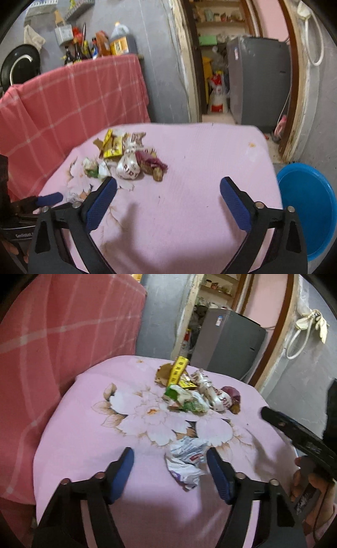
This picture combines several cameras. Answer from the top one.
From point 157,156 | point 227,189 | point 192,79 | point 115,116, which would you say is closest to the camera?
point 227,189

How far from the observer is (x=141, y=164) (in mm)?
178

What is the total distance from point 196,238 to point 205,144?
0.155 m

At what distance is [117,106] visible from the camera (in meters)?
0.477

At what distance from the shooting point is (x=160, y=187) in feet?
0.531

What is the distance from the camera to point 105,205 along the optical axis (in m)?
0.083

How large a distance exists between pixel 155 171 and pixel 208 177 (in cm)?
7.3

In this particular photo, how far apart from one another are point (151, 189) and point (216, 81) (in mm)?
1510

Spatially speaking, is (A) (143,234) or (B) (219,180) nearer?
(A) (143,234)

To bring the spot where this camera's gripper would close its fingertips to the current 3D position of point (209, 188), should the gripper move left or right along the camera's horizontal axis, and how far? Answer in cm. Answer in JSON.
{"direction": "right", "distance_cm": 5.1}

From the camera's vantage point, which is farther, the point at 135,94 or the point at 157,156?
the point at 135,94

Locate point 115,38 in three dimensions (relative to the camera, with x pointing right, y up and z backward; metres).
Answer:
(-0.276, 0.545, -0.493)

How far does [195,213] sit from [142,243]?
0.065 metres

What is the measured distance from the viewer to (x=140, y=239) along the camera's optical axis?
0.103m

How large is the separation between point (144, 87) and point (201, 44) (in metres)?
1.247

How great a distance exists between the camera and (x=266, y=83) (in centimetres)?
72.4

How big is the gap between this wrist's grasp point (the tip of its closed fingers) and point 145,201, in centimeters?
4.9

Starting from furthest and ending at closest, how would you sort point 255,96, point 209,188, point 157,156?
point 255,96 → point 157,156 → point 209,188

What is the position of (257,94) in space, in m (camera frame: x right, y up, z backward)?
(0.723, 0.369, -0.803)

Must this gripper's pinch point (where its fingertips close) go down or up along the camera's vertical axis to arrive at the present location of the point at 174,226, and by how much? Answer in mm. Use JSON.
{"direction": "down", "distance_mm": 53}

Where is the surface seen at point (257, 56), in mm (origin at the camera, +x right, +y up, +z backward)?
(675, 631, -631)

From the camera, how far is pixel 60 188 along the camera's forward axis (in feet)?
0.588

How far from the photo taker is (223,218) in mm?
108

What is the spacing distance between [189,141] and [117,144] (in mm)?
141

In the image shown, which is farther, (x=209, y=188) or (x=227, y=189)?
(x=209, y=188)

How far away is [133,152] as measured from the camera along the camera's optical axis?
0.677 feet

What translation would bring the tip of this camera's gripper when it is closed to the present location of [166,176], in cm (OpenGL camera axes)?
(-0.3, -1.4, -4.7)
